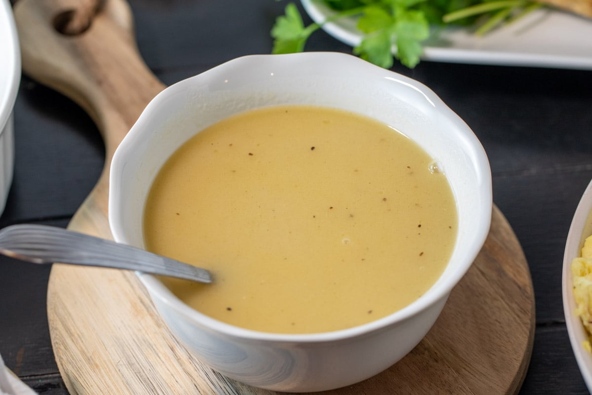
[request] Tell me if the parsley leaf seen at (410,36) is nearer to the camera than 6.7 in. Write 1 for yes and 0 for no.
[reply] 0
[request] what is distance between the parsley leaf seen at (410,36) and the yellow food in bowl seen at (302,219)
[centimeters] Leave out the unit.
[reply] 12.8
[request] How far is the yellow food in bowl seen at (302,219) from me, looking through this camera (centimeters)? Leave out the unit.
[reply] 32.3
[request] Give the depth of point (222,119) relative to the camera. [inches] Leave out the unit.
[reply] 13.9
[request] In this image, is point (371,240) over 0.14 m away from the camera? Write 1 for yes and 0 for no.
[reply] 1
